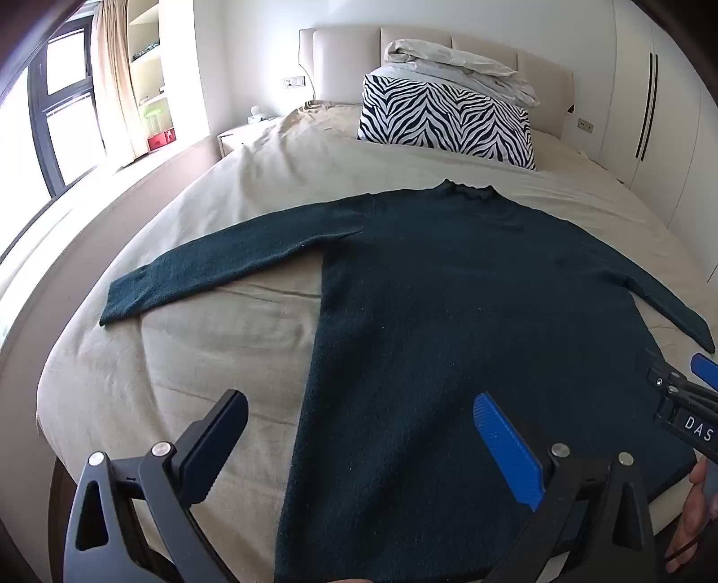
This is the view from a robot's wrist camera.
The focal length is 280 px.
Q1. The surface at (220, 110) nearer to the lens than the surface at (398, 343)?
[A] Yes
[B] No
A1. B

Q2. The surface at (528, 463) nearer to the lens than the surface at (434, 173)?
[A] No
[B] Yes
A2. B

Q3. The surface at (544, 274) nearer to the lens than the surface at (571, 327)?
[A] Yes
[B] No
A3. B

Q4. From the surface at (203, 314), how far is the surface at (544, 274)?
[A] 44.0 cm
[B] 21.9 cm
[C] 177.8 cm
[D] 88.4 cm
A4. A

